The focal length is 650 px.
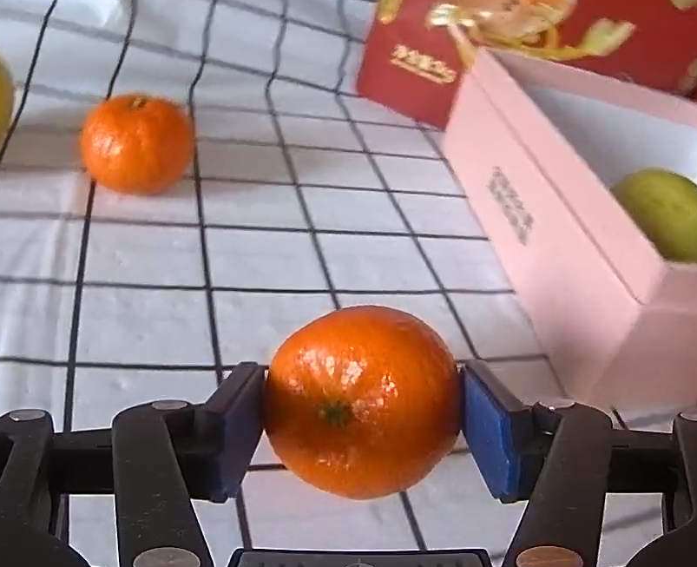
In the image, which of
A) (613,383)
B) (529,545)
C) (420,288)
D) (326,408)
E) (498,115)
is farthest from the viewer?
(498,115)

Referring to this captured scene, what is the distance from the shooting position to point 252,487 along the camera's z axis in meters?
0.175

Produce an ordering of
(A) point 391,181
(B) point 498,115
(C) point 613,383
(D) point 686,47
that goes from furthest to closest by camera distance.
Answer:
1. (D) point 686,47
2. (A) point 391,181
3. (B) point 498,115
4. (C) point 613,383

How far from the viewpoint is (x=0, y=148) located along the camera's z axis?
272 millimetres

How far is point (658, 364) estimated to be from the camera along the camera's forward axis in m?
0.218

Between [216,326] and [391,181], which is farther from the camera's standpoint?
[391,181]

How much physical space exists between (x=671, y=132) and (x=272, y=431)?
1.184 feet

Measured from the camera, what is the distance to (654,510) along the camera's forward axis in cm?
19.2

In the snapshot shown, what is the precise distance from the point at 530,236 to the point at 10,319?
0.205 metres

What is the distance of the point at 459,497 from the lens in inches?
7.39

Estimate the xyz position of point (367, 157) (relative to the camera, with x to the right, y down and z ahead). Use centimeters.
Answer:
(1.0, -6.8, 34.7)

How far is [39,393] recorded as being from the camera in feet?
0.587

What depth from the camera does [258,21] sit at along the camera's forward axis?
1.200ft

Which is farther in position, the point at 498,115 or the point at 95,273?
the point at 498,115

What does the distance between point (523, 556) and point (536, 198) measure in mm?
218

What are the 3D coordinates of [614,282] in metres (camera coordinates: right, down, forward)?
(0.091, 0.001, 0.211)

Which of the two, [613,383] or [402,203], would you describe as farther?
[402,203]

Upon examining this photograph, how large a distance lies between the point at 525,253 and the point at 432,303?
4.8cm

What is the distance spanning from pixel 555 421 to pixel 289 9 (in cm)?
34.3

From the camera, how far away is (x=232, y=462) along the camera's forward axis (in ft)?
0.350

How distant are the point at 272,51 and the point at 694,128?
0.285 m

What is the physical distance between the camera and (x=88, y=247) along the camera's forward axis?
23.6 cm

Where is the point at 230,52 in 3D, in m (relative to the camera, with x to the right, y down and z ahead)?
(-0.070, -0.135, 0.361)
